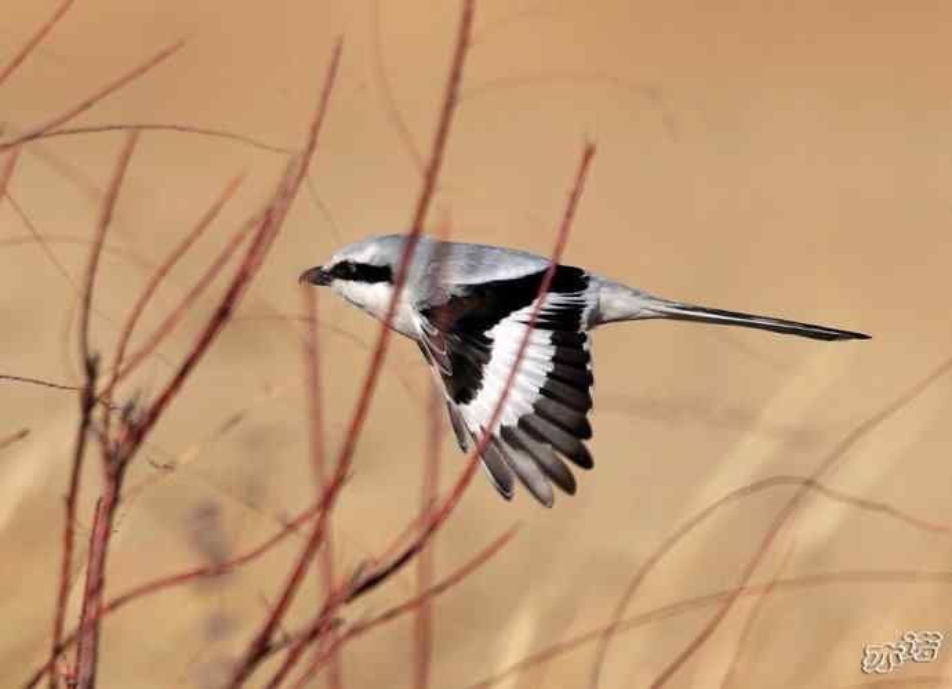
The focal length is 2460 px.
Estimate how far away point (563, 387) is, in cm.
112.5
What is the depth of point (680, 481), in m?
1.470
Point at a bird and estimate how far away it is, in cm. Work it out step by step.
Pixel: (489, 341)
Opposite edges: (298, 279), (865, 337)
Apparent span = √((865 - 298)² + (337 - 279)²) = 570 px
Physical span ≈ 27.0 cm
Distance from the camera = focal length × physical span / apparent span = 2460 × 27.0 / 570 = 116.5 cm
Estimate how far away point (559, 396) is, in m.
1.119
